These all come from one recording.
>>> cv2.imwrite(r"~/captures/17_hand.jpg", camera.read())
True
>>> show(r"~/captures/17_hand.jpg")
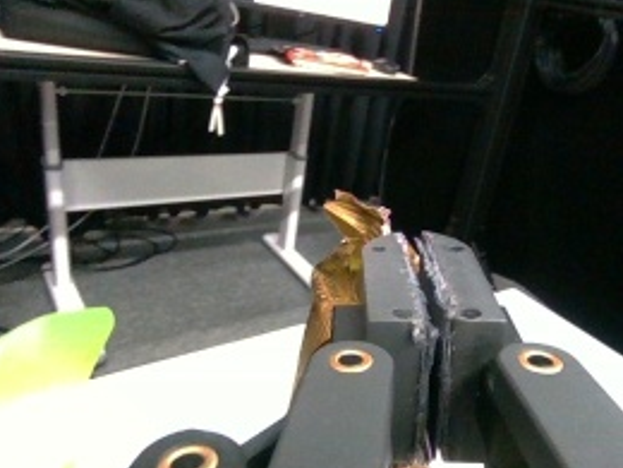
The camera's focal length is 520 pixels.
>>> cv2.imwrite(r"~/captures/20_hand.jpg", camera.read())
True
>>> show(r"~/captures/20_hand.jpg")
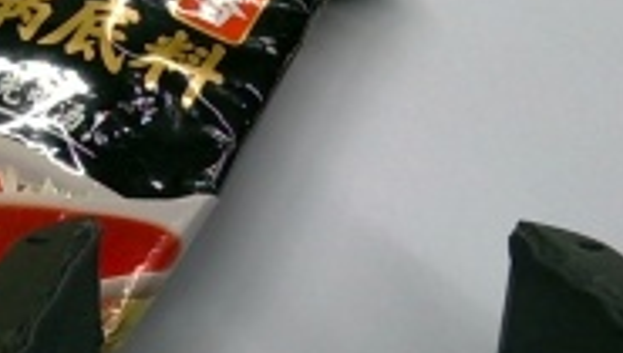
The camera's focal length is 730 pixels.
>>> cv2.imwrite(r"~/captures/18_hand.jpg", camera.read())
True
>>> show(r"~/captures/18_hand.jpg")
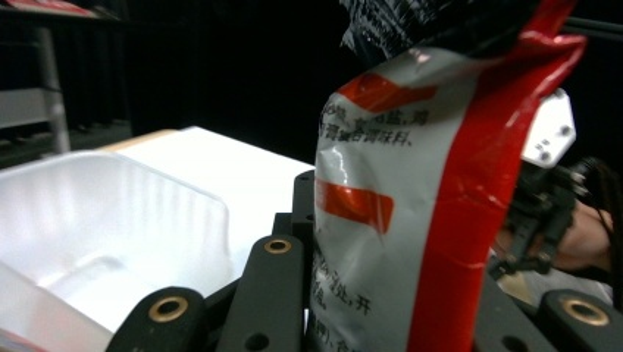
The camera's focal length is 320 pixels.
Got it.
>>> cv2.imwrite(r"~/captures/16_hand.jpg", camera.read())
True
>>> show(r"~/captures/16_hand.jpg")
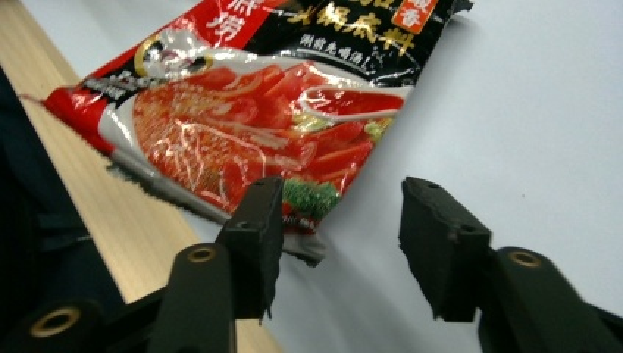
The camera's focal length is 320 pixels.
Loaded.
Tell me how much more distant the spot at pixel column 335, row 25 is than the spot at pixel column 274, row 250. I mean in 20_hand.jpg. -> 5.4 centimetres
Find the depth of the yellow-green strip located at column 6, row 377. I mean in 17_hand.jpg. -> 13.9 centimetres
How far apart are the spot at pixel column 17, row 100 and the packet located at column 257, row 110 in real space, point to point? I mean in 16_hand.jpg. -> 21.0 centimetres
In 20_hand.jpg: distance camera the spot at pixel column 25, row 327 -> 6.8 centimetres
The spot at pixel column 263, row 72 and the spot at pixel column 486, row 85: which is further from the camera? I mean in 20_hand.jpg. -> the spot at pixel column 486, row 85
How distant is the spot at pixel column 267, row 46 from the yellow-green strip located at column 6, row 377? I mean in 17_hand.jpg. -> 134.4 centimetres
